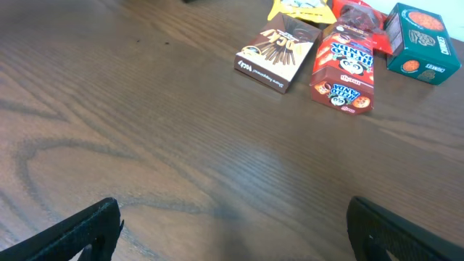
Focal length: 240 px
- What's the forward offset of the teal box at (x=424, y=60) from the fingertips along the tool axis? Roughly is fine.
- For the fingertips to be even with the teal box at (x=424, y=60), the arm must advance 11 in.
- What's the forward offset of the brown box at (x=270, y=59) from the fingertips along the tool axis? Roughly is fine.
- For the fingertips to be even with the brown box at (x=270, y=59), the arm must advance 9 in.
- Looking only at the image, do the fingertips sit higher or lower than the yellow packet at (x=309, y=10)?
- In the image, the fingertips appear lower than the yellow packet at (x=309, y=10).
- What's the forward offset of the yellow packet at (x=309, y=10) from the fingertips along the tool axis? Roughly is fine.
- For the fingertips to be even with the yellow packet at (x=309, y=10), the arm must advance 14 in.
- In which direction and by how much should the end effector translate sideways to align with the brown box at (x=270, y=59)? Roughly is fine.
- I need to move sideways to line up with the brown box at (x=270, y=59), and the move is 2 in right.
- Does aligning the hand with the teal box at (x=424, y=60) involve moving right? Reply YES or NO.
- YES.
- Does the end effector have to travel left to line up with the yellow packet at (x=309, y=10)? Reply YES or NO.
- NO.
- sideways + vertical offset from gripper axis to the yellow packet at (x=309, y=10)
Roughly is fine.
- The in-plane displacement from the gripper axis to the yellow packet at (x=309, y=10) amounts to 5 in right and 4 in up.
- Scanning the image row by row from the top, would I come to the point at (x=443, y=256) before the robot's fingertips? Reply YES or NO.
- NO.
